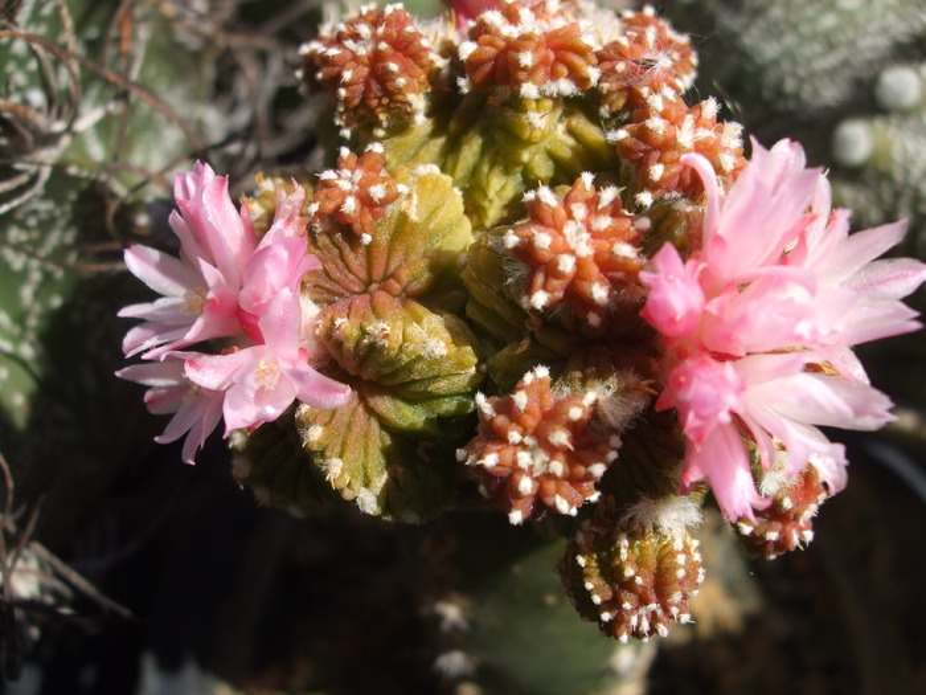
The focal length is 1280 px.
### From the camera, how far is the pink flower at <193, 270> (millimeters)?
Approx. 108mm.

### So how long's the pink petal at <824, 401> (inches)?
Approx. 0.4in.

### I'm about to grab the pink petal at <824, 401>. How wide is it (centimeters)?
Approx. 0.4cm.

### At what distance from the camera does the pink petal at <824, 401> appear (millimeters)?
Approx. 91mm.

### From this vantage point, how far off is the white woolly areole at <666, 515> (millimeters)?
Approx. 103mm.

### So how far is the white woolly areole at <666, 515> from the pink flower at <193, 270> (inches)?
Approx. 1.7in.

